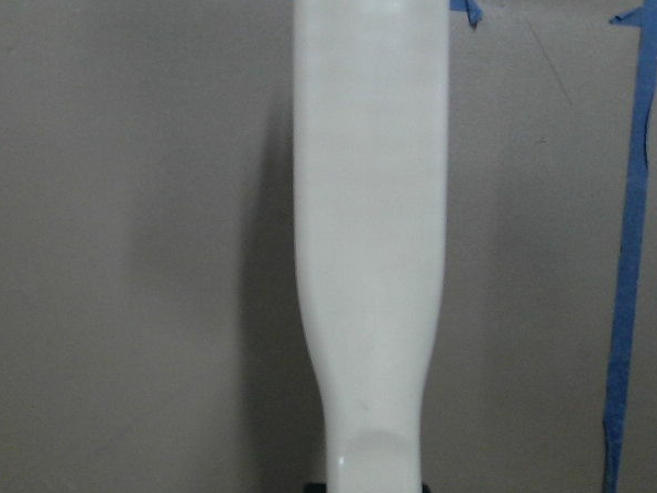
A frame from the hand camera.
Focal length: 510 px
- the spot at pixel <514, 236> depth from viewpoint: 24.5 cm
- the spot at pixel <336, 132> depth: 12.5 cm
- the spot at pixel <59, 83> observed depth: 25.3 cm
